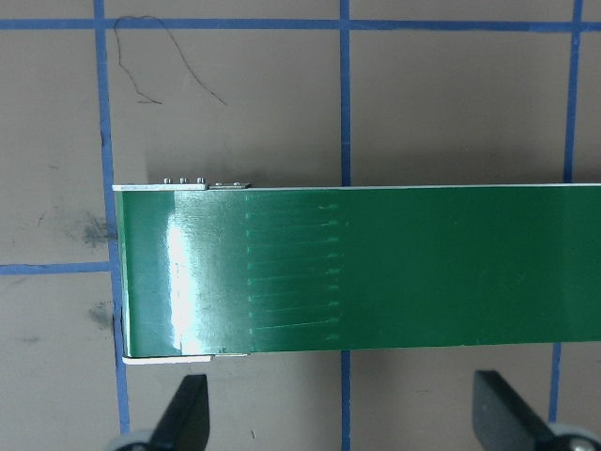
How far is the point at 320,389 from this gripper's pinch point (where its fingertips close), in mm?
342

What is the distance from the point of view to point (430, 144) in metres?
0.457

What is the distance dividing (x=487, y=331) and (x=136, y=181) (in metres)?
0.374

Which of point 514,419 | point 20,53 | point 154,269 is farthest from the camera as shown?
point 20,53

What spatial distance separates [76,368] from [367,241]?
0.337m

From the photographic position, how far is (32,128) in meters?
0.431

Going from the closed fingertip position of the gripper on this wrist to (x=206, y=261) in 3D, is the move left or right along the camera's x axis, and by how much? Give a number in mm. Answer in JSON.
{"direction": "left", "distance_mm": 100}

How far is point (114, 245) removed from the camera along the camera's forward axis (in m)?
0.449

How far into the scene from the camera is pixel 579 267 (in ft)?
1.345

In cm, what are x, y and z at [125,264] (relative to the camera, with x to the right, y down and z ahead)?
(-15.8, 3.5, 38.3)

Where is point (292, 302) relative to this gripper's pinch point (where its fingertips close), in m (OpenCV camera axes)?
(-0.023, 0.012, 0.234)

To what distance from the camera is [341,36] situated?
440 millimetres

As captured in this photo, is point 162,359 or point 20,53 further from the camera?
point 20,53

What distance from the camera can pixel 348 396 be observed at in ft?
1.582

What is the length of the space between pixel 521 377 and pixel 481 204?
0.755 feet

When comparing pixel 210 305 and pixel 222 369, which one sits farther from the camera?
pixel 222 369

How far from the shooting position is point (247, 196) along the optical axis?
1.256 ft

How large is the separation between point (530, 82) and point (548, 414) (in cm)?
37.5

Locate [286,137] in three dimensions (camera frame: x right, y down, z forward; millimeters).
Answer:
(-18, -90, 447)

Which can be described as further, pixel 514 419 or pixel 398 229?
pixel 398 229

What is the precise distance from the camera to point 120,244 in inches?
15.11

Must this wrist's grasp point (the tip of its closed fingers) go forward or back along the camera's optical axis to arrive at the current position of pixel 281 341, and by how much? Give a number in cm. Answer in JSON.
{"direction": "forward", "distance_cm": 23.5}

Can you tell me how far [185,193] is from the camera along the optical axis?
0.378 meters

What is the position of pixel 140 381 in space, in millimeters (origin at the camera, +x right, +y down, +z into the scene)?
(-176, 168, 466)

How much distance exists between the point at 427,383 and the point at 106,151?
1.390 feet

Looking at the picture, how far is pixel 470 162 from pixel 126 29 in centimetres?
37.4

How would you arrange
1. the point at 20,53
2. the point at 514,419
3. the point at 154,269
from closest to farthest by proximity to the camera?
the point at 514,419 → the point at 154,269 → the point at 20,53
